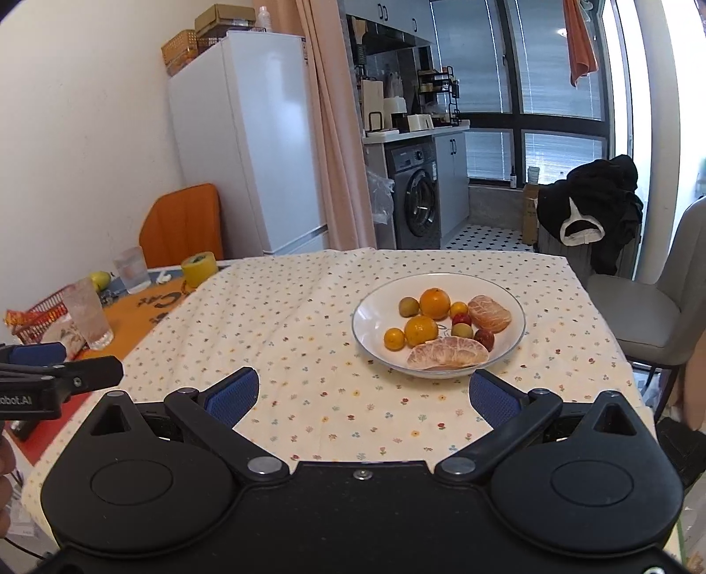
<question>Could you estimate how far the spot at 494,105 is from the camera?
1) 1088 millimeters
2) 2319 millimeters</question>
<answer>2) 2319 millimeters</answer>
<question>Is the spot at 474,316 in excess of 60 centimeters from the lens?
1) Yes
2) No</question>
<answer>2) No</answer>
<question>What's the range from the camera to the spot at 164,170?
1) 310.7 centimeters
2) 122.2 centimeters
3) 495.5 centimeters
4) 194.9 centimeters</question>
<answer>2) 122.2 centimeters</answer>
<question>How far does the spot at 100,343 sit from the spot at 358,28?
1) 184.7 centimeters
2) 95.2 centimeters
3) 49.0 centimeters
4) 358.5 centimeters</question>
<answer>1) 184.7 centimeters</answer>
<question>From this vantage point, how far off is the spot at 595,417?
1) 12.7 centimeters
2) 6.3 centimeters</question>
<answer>2) 6.3 centimeters</answer>
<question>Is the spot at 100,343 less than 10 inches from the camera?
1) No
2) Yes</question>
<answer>1) No</answer>
